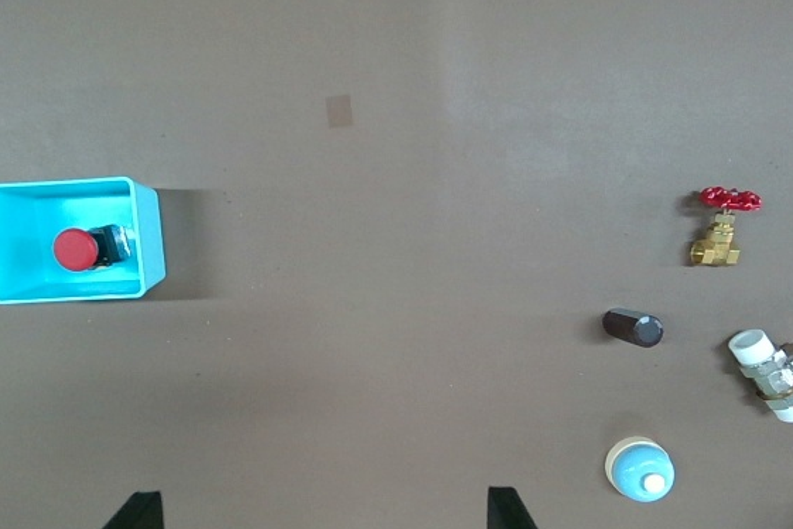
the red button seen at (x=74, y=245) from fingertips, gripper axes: Left 246 millimeters; up 78 millimeters; forward 325 millimeters.
